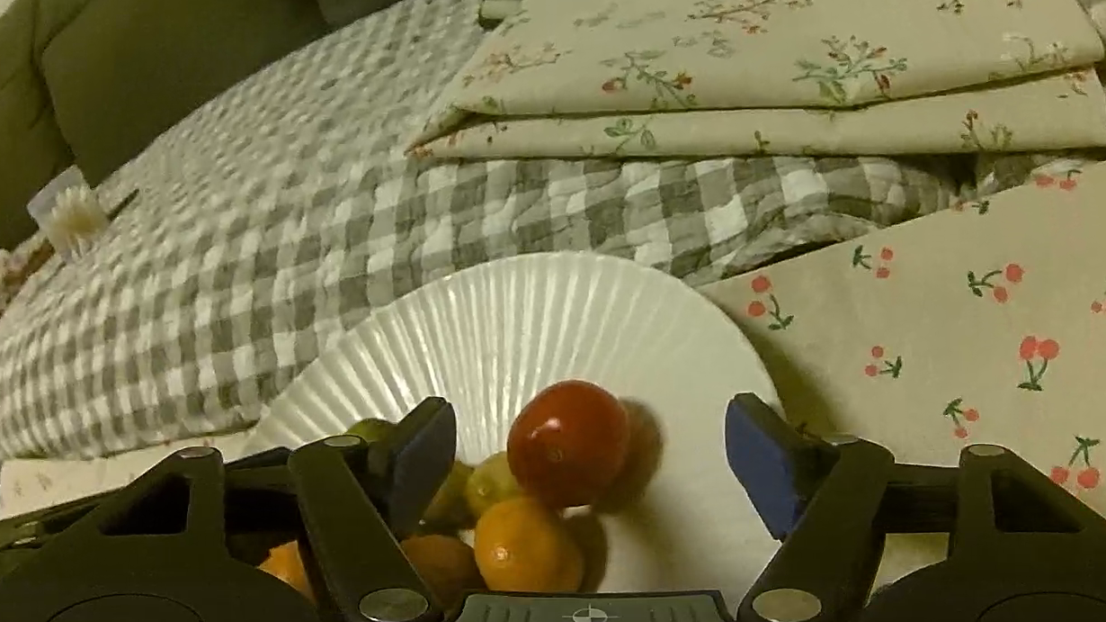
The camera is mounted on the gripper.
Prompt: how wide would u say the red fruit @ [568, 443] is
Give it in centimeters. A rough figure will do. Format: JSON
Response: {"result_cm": 3}

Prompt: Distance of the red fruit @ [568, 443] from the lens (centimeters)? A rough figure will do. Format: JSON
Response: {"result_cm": 18}

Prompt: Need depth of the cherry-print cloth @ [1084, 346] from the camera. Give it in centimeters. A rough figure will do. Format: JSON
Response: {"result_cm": 15}

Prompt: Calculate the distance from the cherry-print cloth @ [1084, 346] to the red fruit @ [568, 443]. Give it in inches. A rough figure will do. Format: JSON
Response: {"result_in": 6}

